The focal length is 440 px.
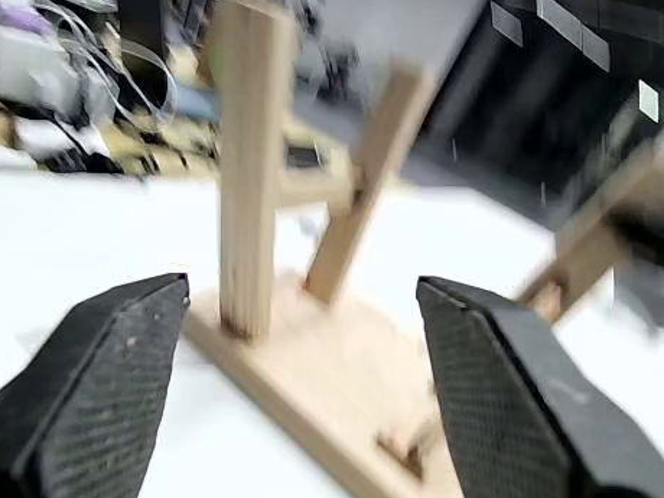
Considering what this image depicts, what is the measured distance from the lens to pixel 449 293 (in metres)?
0.09

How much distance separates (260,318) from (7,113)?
0.44 m

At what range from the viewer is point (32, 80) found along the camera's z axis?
0.51 m

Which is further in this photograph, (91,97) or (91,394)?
(91,97)

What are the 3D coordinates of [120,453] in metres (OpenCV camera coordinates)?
(-0.033, 0.032, 0.064)

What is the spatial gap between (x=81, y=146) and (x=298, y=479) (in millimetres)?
421

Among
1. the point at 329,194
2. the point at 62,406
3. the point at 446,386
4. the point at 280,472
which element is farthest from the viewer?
the point at 329,194

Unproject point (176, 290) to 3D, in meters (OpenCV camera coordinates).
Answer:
(-0.033, 0.009, 0.090)

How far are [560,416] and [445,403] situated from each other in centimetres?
3.1

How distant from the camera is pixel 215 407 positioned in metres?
0.26

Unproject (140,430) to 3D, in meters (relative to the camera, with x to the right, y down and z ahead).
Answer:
(-0.033, 0.031, 0.072)

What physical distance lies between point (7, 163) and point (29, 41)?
0.19m

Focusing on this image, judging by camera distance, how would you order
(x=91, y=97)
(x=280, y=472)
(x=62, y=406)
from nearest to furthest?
(x=62, y=406)
(x=280, y=472)
(x=91, y=97)

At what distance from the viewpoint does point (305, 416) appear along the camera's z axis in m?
0.26

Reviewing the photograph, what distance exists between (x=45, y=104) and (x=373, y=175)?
16.70 inches

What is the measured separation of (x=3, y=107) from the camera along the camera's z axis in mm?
502

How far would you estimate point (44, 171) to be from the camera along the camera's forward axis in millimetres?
433

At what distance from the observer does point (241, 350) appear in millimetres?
282

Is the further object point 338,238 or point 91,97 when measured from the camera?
point 91,97

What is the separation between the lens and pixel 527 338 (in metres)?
0.07

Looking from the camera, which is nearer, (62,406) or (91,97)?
(62,406)

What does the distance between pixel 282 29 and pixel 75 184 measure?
13.26 inches

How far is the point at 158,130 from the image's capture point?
2.264 ft
